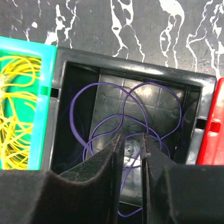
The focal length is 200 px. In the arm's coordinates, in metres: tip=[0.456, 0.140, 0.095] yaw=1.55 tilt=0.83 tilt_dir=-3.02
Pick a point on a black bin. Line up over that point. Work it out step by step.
Black bin: pixel (130, 70)
Spot straight below the gripper: (144, 126)
Gap right in the picture ≈ 0.000 m
Gap up in the picture ≈ 0.049 m
Picture right, in the arm's axes = (cos(yaw), sin(yaw)) = (cos(1.55), sin(1.55)) = (0.021, 1.000)
Picture up, in the arm's axes = (-sin(yaw), cos(yaw)) = (-1.000, 0.021)
Move = gap right * picture right + gap up * picture up = 0.000 * (0.021, 1.000) + 0.049 * (-1.000, 0.021) = (-0.049, 0.001) m
Target = tip + move = (0.456, 0.140) + (-0.049, 0.001) = (0.407, 0.141) m
Length of the move = sqrt((-0.049)^2 + 0.001^2) = 0.049 m
Lined up already (within 0.02 m)? 0.049 >= 0.02, so no
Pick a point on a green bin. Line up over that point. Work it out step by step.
Green bin: pixel (43, 93)
Spot straight below the gripper: (144, 126)
Gap right in the picture ≈ -0.068 m
Gap up in the picture ≈ 0.034 m
Picture right, in the arm's axes = (cos(yaw), sin(yaw)) = (cos(1.55), sin(1.55)) = (0.021, 1.000)
Picture up, in the arm's axes = (-sin(yaw), cos(yaw)) = (-1.000, 0.021)
Move = gap right * picture right + gap up * picture up = -0.068 * (0.021, 1.000) + 0.034 * (-1.000, 0.021) = (-0.035, -0.067) m
Target = tip + move = (0.456, 0.140) + (-0.035, -0.067) = (0.421, 0.073) m
Length of the move = sqrt((-0.035)^2 + (-0.067)^2) = 0.076 m
Lined up already (within 0.02 m)? 0.076 >= 0.02, so no
